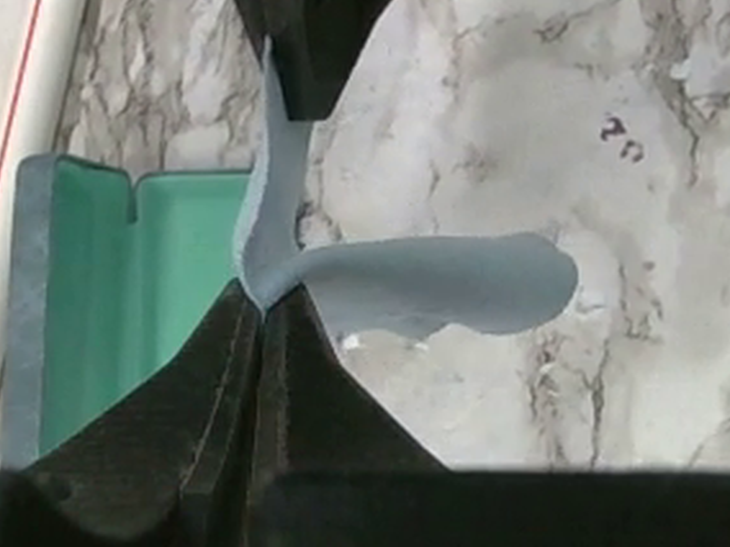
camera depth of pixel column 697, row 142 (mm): 385
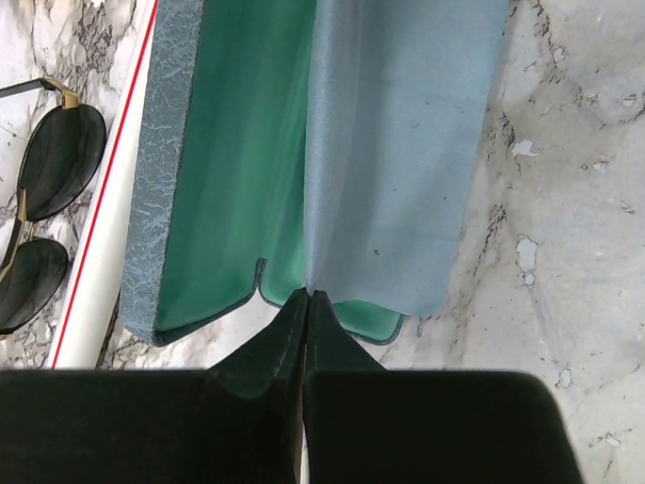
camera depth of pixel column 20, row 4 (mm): 239
